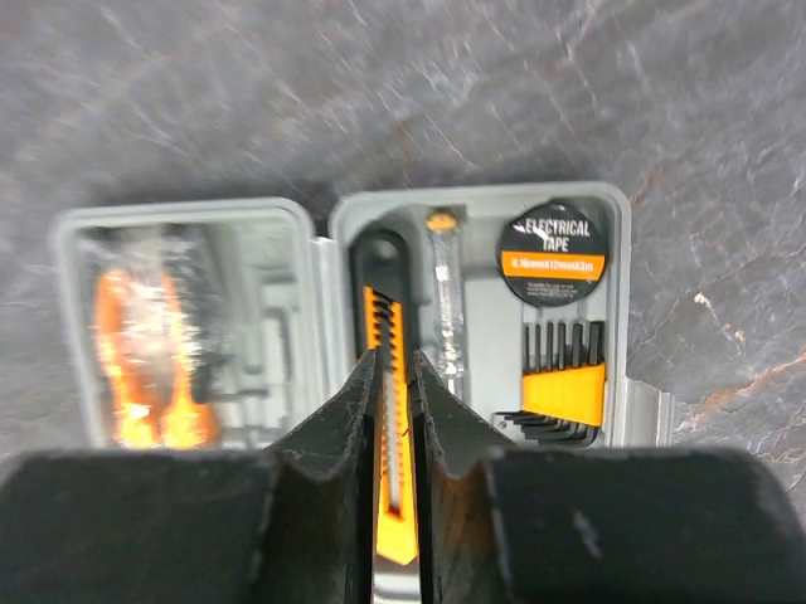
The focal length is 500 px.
1. Say whether the case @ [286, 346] is less than 6 centimeters from the pincer tips. (yes/no)
no
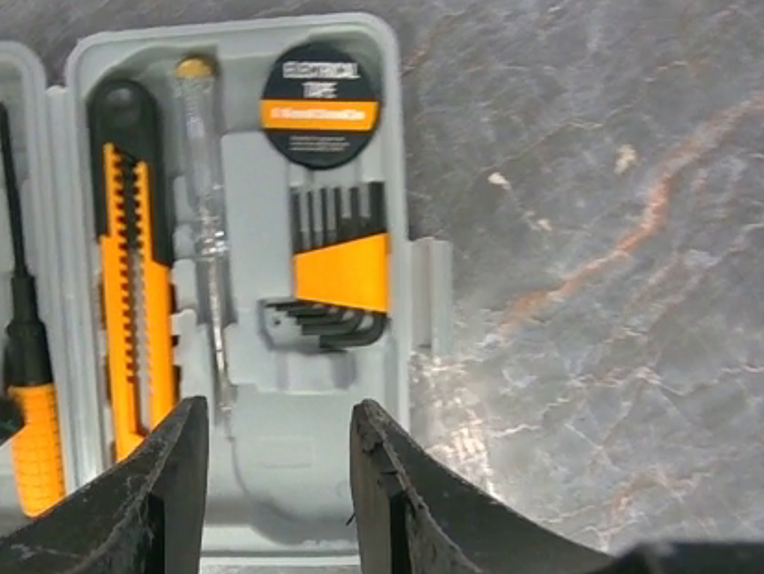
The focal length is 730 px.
2. Say whether the smaller screwdriver @ [28, 363] is less than 29 centimeters from the pincer tips. (yes/no)
yes
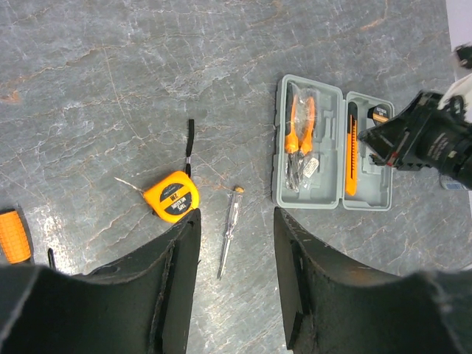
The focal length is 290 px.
3. Say whether the grey case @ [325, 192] is less than 50 centimeters from the pincer tips. (yes/no)
yes
